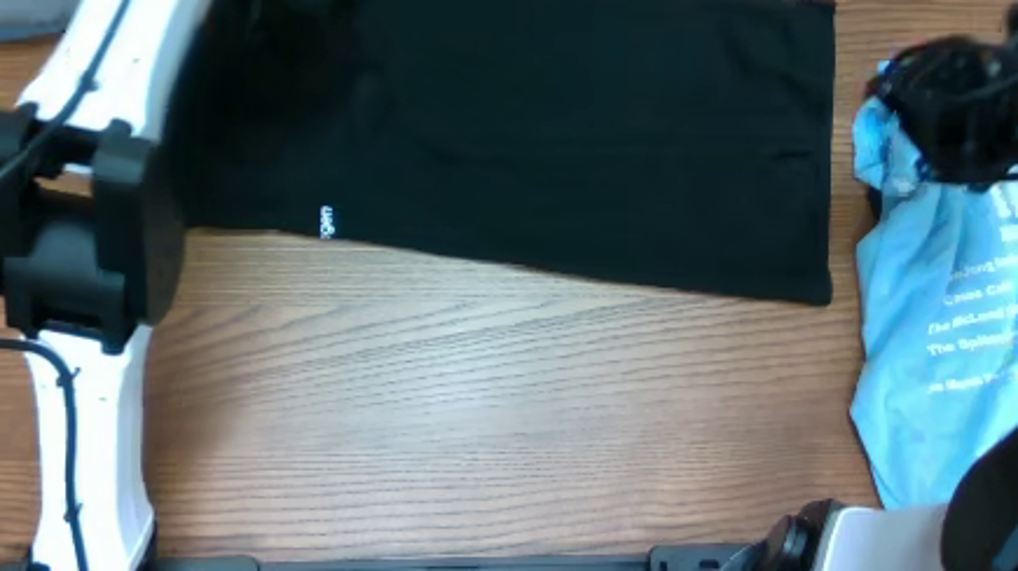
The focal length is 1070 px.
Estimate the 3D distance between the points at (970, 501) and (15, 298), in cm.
47.6
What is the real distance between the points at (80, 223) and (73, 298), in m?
0.04
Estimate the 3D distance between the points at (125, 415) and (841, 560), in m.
0.44
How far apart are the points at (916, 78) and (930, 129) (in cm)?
3.8
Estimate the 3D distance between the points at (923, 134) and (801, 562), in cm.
30.3
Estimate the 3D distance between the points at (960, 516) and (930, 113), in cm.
33.5
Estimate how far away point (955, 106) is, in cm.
72.1
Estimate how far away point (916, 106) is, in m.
0.74
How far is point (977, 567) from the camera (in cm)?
45.9
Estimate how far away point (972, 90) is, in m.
0.72
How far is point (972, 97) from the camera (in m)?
0.71
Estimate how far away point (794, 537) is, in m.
0.71
